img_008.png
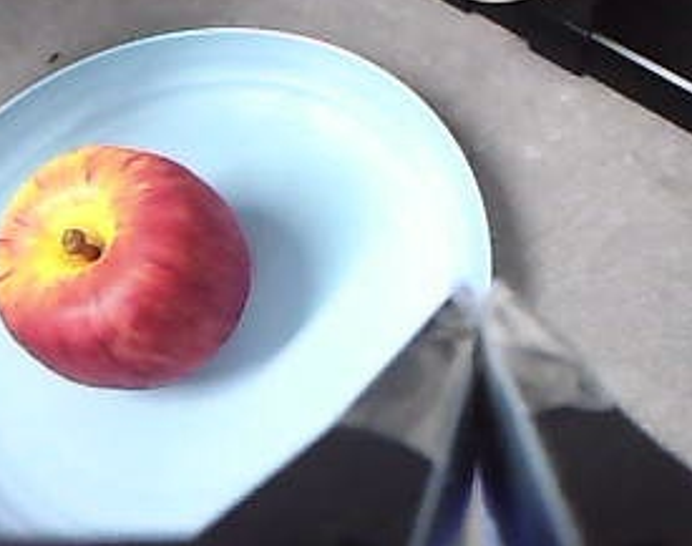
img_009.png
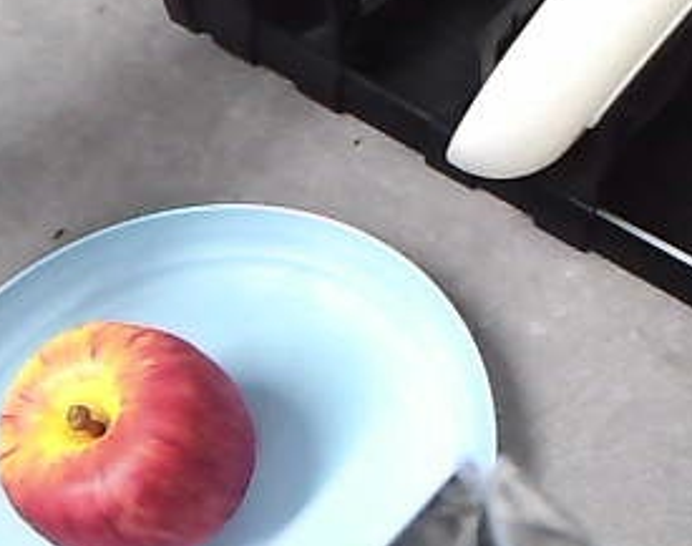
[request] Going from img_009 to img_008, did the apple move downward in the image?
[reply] no
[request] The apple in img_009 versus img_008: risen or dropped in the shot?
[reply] dropped
